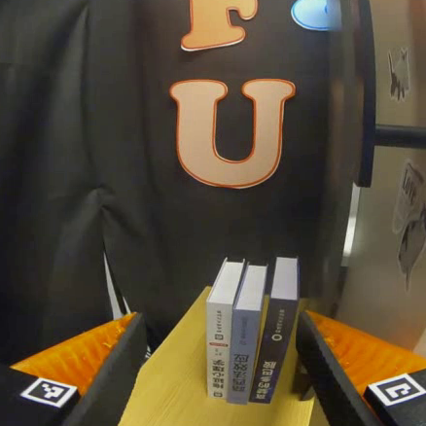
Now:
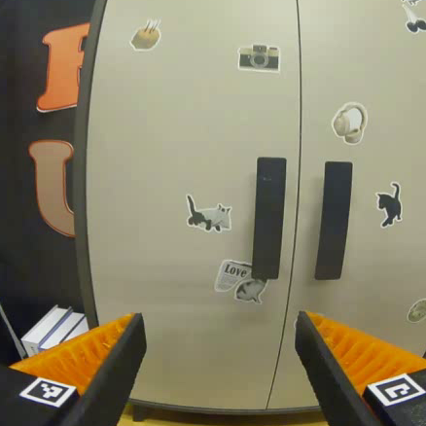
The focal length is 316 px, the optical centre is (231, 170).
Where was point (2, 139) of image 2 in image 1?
[130, 83]
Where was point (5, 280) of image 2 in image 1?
[122, 241]
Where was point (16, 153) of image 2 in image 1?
[146, 97]
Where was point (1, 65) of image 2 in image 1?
[129, 9]
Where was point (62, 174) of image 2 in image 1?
[213, 115]
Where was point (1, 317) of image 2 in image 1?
[107, 286]
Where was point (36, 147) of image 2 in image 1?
[180, 87]
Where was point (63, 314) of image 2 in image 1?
[237, 268]
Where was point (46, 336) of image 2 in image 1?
[229, 292]
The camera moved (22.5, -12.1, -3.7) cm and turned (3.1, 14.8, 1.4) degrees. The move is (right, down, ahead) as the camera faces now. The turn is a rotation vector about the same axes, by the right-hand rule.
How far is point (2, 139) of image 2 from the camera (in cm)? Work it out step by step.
Match in image 1: (130, 83)
Lens distortion: too large to triangulate
Estimated depth: about 79.8 cm
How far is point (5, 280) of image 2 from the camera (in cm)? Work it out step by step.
Match in image 1: (122, 241)
Lens distortion: too large to triangulate
Estimated depth: about 79.9 cm
